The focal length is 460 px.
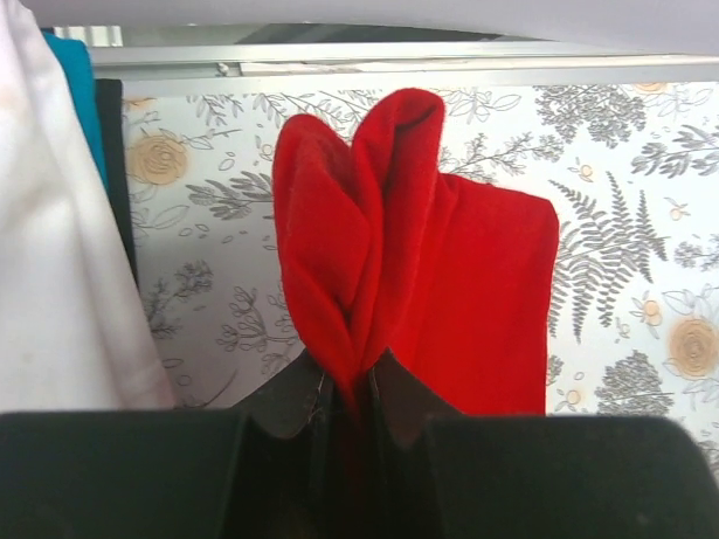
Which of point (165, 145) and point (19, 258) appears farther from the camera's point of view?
point (165, 145)

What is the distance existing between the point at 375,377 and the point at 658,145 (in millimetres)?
308

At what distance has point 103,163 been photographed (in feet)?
0.668

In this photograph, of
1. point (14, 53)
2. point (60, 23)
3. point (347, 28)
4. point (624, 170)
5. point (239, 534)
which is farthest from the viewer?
point (624, 170)

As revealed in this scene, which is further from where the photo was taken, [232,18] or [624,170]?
[624,170]

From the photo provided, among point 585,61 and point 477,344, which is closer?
point 477,344

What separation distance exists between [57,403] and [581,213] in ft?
0.963

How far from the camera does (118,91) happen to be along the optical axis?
215mm

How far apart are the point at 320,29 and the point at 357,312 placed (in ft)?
0.741

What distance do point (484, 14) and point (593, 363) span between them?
22.5 cm

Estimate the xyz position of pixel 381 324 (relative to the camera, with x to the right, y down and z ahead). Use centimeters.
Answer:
(0.5, 1.3, 10.7)

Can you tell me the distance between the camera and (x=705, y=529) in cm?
2.8

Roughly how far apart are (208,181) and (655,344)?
295mm

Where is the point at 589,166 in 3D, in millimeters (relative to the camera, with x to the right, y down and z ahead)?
(148, -66, 295)

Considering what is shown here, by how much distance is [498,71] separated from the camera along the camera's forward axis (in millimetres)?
288

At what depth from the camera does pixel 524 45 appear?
297mm

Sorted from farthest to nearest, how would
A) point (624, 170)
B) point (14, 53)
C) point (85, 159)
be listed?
point (624, 170) > point (85, 159) > point (14, 53)

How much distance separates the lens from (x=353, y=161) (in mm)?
113

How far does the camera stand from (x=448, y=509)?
0.033 m

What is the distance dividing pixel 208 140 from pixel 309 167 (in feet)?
0.526

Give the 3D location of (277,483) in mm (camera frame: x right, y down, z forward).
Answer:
(-9, 23, 49)

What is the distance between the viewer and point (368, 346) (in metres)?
0.107

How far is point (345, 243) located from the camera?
0.341 feet
